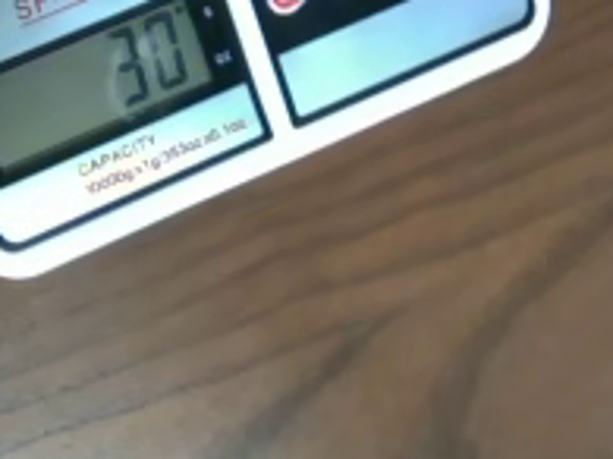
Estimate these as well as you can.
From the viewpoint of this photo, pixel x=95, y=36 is 22 centimetres away.
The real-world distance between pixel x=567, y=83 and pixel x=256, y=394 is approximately 11 centimetres.
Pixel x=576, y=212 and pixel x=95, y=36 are 14 centimetres apart.
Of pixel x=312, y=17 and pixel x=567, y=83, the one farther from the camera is pixel x=567, y=83.
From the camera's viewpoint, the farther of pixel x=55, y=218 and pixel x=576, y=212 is pixel x=576, y=212.
